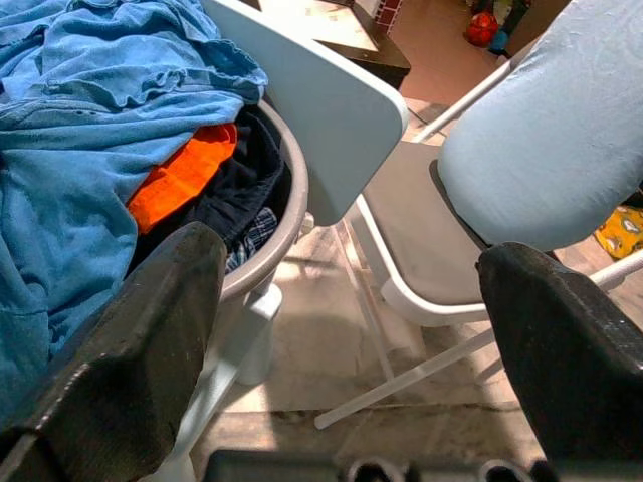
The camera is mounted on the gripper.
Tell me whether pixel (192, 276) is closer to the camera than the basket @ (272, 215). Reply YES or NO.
YES.

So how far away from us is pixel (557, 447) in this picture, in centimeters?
7 cm or so.

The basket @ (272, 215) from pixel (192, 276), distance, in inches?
The distance is about 10 in.

